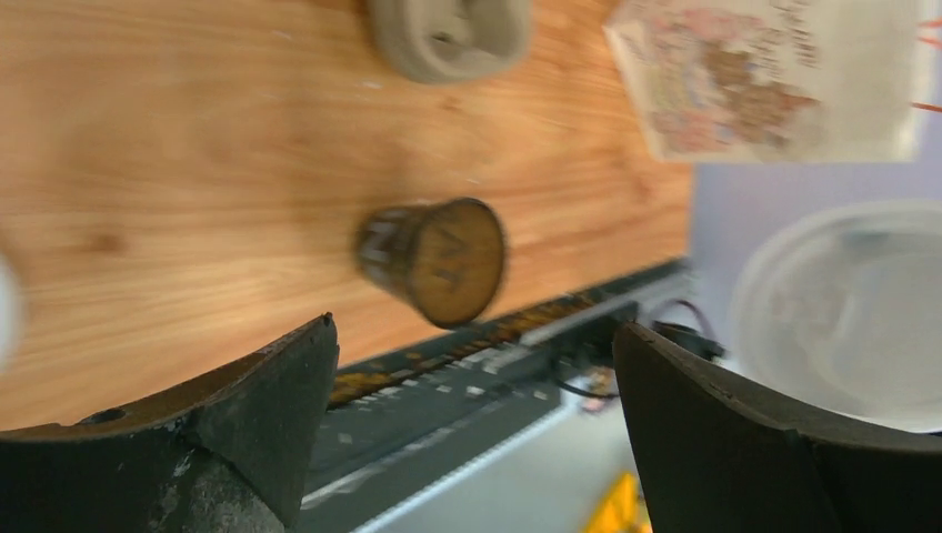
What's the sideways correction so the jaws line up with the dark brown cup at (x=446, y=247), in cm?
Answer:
Around 2.5 cm left.
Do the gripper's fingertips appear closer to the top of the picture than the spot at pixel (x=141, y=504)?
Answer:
Yes.
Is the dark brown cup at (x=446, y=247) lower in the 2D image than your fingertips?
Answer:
No.
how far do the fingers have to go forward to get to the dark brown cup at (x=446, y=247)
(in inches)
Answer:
It's 6.6 in.
